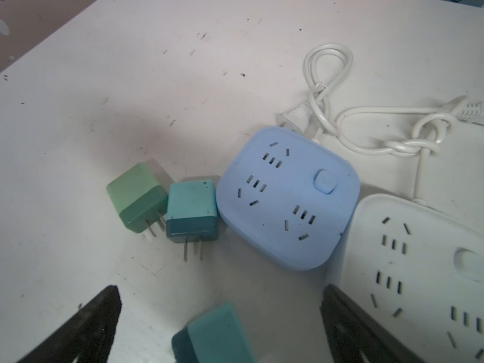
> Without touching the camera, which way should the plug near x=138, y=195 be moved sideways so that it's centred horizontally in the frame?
right
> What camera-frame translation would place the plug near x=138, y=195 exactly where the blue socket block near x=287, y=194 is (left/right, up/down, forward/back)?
right by 12.3 cm, up by 0.2 cm, back by 1.1 cm
